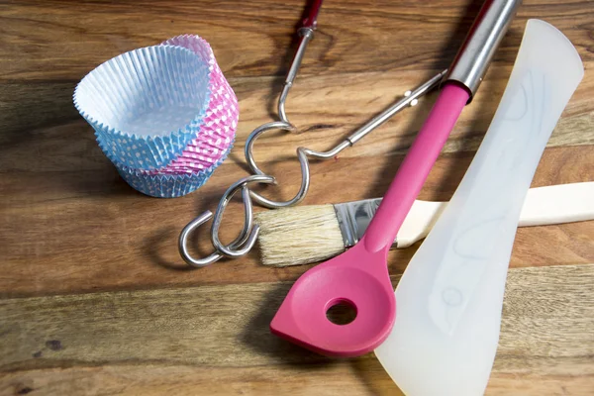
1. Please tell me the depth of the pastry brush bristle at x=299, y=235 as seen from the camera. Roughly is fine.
The pastry brush bristle at x=299, y=235 sits about 536 millimeters away.
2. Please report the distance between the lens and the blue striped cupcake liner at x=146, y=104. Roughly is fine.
592 millimeters, roughly.
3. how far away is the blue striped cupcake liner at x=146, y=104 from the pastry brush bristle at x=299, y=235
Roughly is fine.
About 122 millimeters apart.
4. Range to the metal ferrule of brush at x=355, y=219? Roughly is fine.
Looks like 542 millimeters.
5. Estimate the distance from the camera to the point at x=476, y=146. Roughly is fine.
That's 585 millimeters.
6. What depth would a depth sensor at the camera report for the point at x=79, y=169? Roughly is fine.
The camera is 575 millimeters from the point at x=79, y=169.
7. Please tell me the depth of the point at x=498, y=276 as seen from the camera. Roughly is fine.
That's 519 millimeters.
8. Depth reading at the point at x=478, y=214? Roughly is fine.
539 millimeters.
